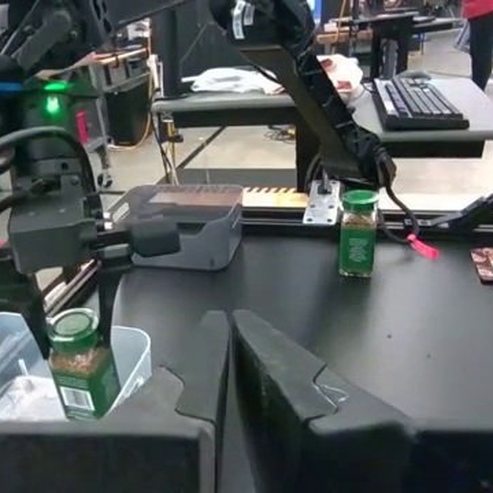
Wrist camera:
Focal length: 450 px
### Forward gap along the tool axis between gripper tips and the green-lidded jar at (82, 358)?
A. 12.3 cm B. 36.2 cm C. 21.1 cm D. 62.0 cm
C. 21.1 cm

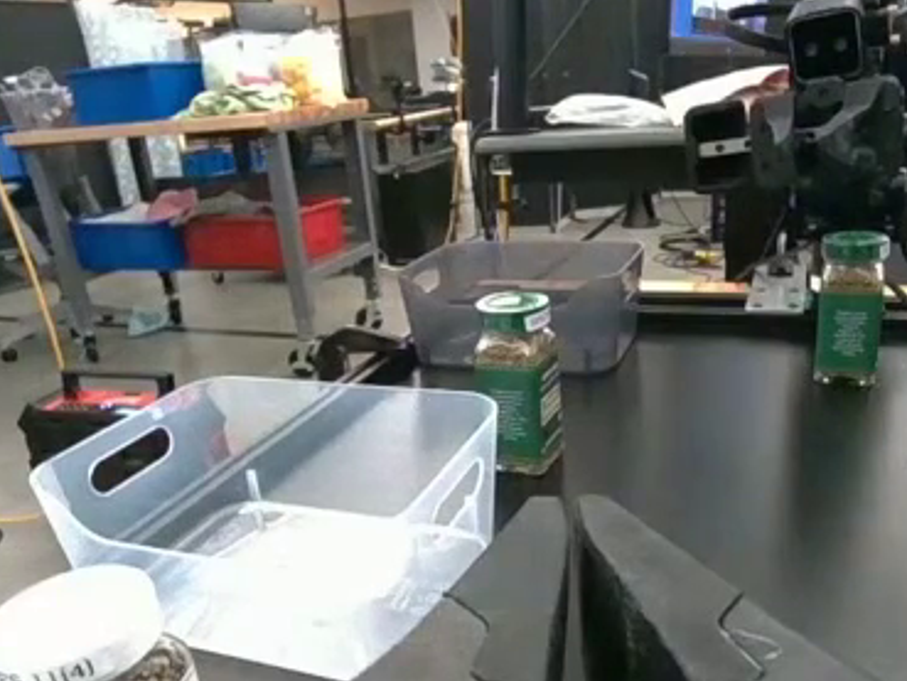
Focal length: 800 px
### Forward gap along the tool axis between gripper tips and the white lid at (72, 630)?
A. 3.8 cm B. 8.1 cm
B. 8.1 cm

